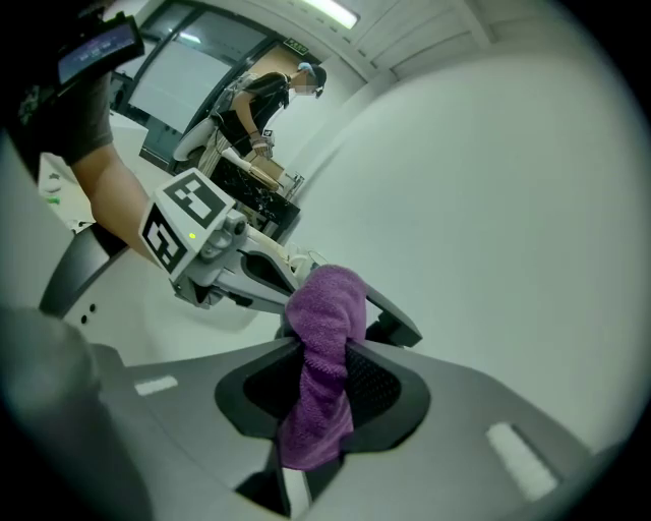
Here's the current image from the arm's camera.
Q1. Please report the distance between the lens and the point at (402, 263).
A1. 265 mm

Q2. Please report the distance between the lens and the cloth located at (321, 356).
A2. 87 mm

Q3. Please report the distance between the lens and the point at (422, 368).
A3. 55 mm

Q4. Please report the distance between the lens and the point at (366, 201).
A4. 442 mm

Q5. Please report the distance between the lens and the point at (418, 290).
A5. 220 mm

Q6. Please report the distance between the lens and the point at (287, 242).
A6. 834 mm

